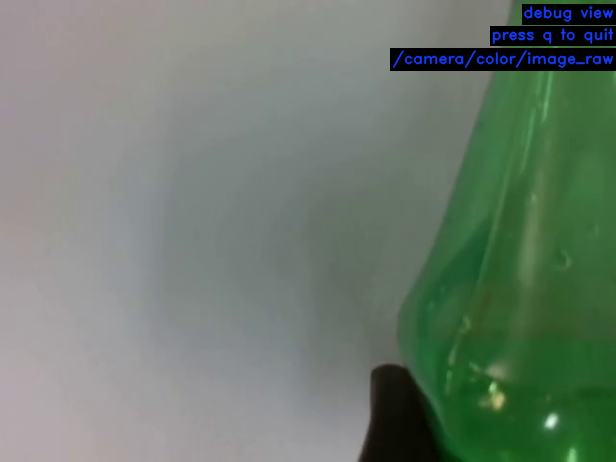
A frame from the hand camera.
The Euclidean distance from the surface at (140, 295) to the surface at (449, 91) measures 0.09 m.
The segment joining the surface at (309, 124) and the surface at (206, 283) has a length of 0.04 m.
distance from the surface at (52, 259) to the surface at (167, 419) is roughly 0.05 m
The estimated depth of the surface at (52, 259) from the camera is 0.15 m.
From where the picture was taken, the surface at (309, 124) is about 0.13 m away.
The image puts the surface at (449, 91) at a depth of 0.13 m.
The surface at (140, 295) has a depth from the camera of 0.14 m.
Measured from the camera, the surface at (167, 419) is 0.15 m away.
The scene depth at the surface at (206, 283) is 0.14 m.
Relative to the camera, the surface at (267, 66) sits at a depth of 0.13 m.
